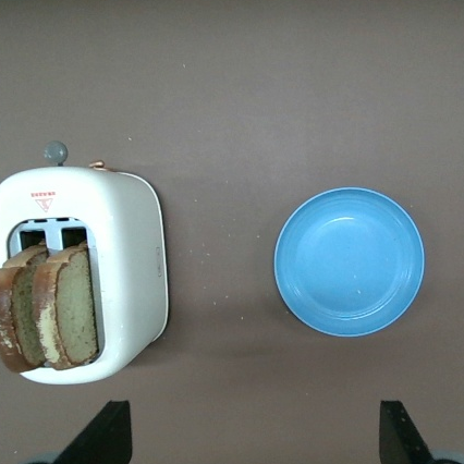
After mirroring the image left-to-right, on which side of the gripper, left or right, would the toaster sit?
right
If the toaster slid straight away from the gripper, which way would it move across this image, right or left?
left
